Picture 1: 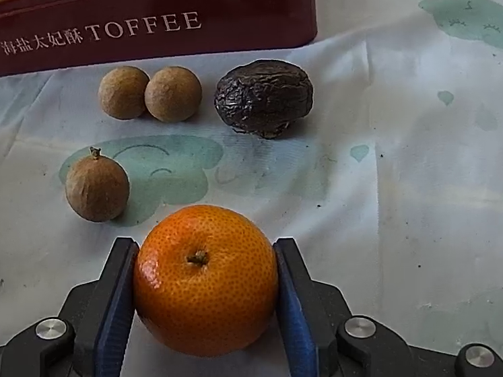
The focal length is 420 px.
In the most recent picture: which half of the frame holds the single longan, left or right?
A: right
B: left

B

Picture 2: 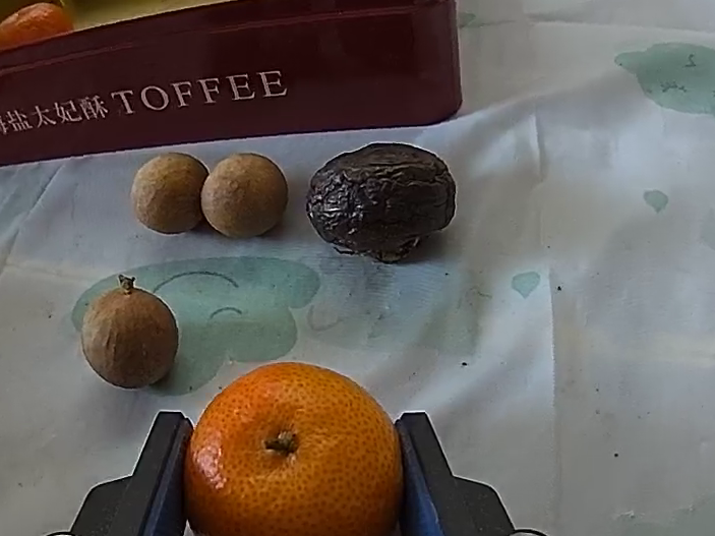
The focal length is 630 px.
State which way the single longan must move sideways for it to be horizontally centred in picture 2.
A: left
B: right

B

